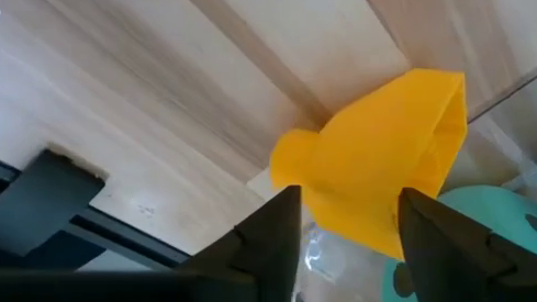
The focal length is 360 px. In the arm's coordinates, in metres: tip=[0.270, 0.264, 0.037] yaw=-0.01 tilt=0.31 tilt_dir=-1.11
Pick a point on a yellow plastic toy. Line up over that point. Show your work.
Yellow plastic toy: pixel (375, 155)
Spot straight below the gripper: (344, 177)
Gap right in the image ≈ 0.011 m
Gap up in the image ≈ 0.005 m
Image right, in the arm's axes = (cos(yaw), sin(yaw)) = (cos(-0.01), sin(-0.01)) = (1.000, -0.010)
Image up, in the arm's axes = (-sin(yaw), cos(yaw)) = (0.010, 1.000)
Move = gap right × image right + gap up × image up = 0.011 × (1.000, -0.010) + 0.005 × (0.010, 1.000) = (0.011, 0.005) m
New position = tip + move = (0.270, 0.264) + (0.011, 0.005) = (0.281, 0.269) m
Length of the move = √(0.011² + 0.005²) = 0.012 m
Lined up before the move (within 0.02 m)? 0.012 < 0.02, so yes
